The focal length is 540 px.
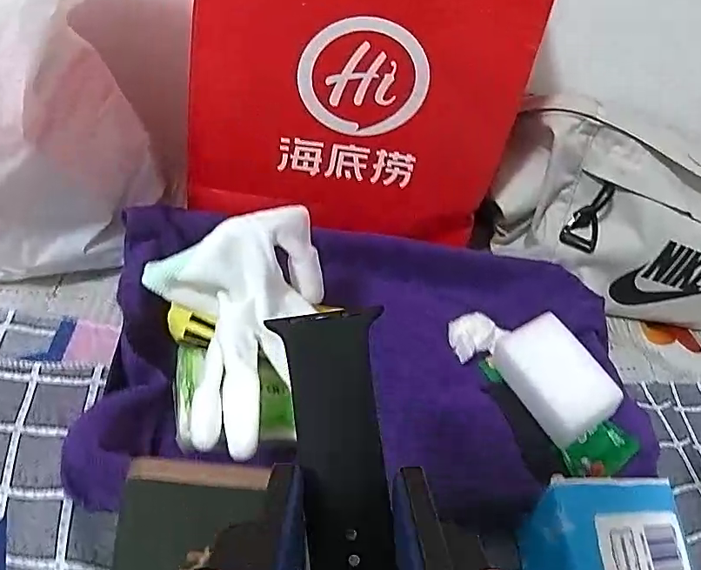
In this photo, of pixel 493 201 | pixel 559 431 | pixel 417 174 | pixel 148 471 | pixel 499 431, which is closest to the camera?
pixel 148 471

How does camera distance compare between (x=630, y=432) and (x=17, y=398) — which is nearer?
(x=17, y=398)

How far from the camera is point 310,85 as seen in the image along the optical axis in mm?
334

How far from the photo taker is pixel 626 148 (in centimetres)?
38.6

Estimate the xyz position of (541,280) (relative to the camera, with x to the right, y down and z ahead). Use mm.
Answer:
(156, -6, 420)

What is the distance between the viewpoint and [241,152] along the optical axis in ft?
1.198

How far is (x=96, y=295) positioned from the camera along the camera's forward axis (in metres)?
0.351

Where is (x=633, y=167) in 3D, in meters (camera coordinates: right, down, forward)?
(0.232, -0.102, 0.390)

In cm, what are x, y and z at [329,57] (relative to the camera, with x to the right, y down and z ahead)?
(-1.3, -14.7, 32.1)

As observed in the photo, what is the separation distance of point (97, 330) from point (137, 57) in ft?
0.788

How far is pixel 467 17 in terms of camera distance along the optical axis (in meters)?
0.307

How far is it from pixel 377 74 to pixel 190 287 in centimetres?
18.0

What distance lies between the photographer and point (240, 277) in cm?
27.9

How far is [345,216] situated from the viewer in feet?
1.318

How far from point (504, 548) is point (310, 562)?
0.682 feet

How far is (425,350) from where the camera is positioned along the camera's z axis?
37.2 cm

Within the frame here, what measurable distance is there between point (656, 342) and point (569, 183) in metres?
0.184

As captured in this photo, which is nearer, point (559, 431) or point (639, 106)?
point (559, 431)

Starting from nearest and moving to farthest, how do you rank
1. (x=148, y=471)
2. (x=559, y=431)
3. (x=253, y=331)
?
(x=148, y=471) < (x=253, y=331) < (x=559, y=431)

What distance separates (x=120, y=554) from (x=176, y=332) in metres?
0.143

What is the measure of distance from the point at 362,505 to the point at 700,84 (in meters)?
0.583

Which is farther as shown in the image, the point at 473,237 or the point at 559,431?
the point at 473,237

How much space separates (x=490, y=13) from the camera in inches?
12.02
